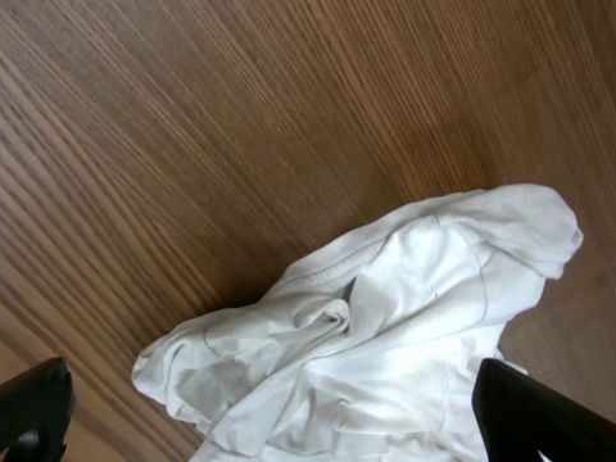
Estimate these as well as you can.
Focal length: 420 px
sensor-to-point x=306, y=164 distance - 227 mm
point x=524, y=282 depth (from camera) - 221 mm
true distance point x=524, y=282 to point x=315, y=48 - 159 mm
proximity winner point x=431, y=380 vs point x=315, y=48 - point x=315, y=48
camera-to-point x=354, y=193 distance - 240 mm
